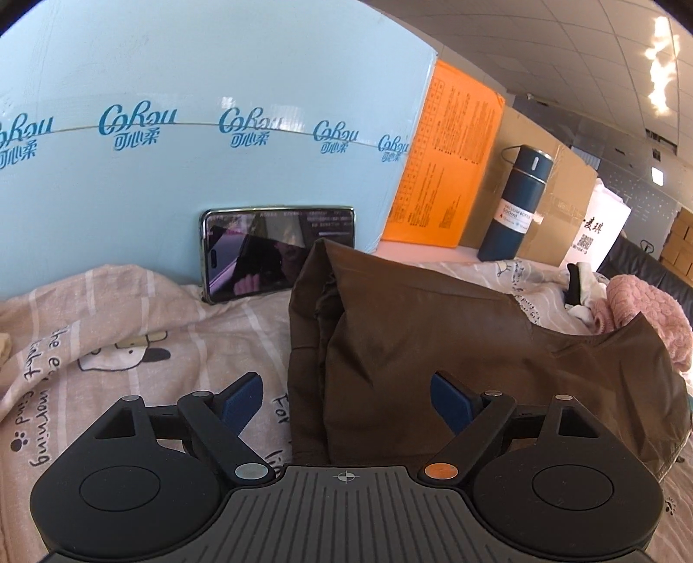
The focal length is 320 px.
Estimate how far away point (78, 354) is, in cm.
12.9
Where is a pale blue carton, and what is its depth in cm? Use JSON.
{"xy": [208, 130], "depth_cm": 17.4}
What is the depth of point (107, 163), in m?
0.14
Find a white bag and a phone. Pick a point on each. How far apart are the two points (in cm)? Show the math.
White bag: pixel (602, 225), depth ≈ 67.6 cm
Phone: pixel (277, 256), depth ≈ 25.4 cm
Difference in the image plane ≈ 78.2 cm
Depth difference = 67.6 − 25.4 = 42.2 cm
Straight-line distance = √(difference in the image plane² + depth difference²) = √(78.2² + 42.2²) = 88.9 cm
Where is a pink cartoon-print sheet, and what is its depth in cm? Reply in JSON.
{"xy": [130, 338], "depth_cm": 16.3}
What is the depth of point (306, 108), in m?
0.21
